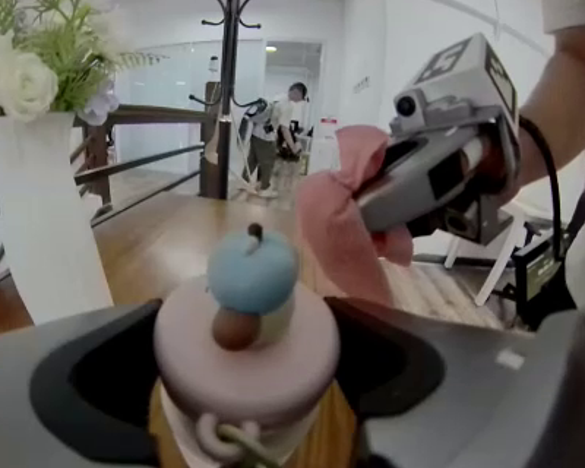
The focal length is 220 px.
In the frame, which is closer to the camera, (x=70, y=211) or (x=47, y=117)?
(x=47, y=117)

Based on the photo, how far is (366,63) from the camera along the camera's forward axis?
5.570 ft

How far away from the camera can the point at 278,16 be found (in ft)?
7.830

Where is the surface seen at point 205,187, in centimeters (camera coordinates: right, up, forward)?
(-59.9, 31.4, 141.9)

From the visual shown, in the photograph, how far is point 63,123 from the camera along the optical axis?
0.301 ft

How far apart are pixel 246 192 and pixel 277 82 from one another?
2762 mm

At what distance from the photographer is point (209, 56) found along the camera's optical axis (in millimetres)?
2687

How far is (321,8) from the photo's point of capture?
7.665 ft

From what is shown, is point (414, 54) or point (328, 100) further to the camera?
point (328, 100)

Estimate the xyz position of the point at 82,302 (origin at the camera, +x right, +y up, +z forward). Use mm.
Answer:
(-182, -72, 143)

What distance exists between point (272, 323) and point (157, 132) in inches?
173.29

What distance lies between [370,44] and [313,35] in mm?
1664

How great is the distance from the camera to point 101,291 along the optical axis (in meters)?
0.169

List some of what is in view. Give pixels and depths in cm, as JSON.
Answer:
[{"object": "coat stand", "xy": [233, 60], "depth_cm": 62.1}, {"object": "cloth", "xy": [342, 233], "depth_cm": 11.7}, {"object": "drink container", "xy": [244, 338], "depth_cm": 7.1}]

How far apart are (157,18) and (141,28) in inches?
14.50

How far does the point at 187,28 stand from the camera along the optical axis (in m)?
2.377

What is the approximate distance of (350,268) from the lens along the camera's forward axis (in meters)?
0.130

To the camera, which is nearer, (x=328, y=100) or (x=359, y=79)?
(x=359, y=79)
